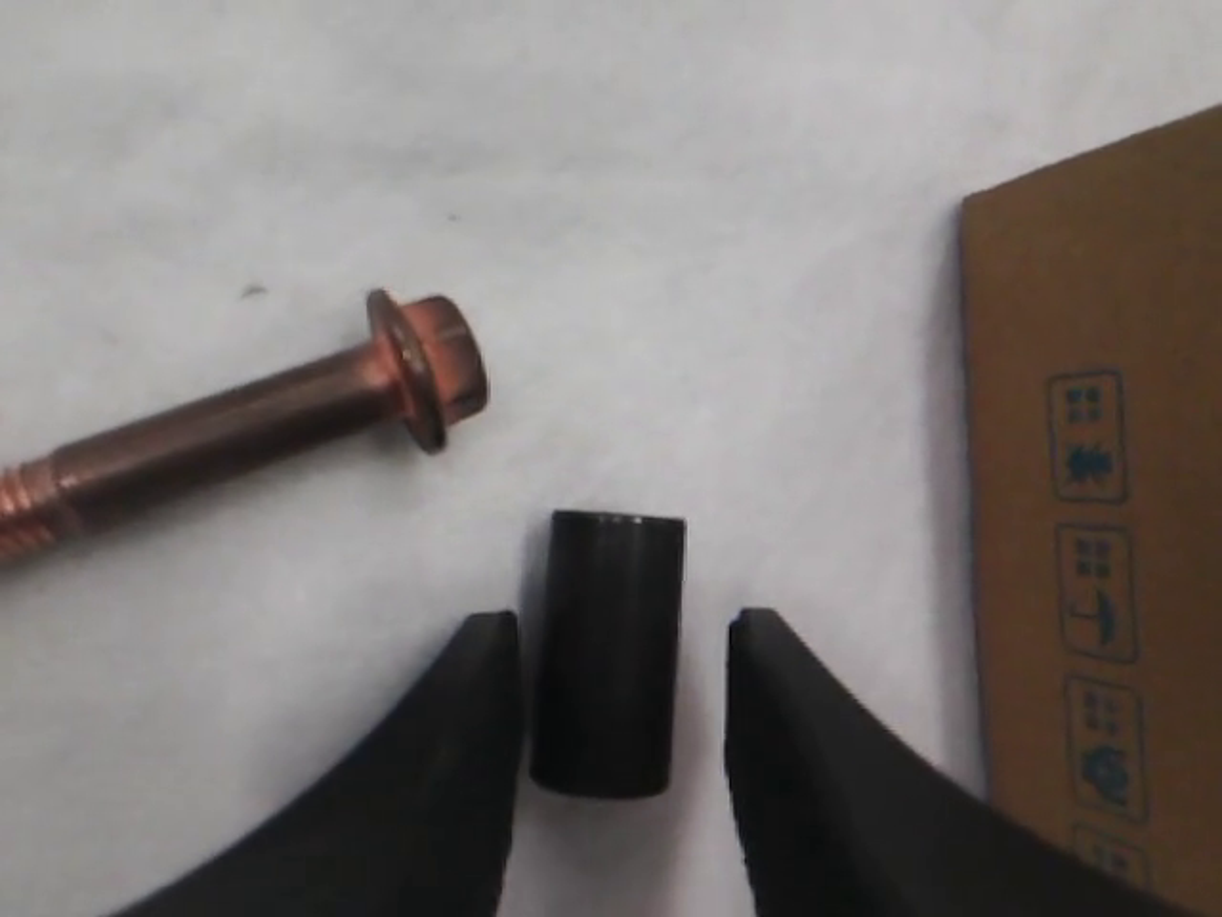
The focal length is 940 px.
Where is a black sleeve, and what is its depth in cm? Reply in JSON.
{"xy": [608, 652], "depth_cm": 11.8}
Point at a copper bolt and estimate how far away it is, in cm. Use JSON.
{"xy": [251, 423], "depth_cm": 10.7}
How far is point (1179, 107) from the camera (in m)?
0.198
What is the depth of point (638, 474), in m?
0.134
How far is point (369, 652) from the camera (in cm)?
11.8
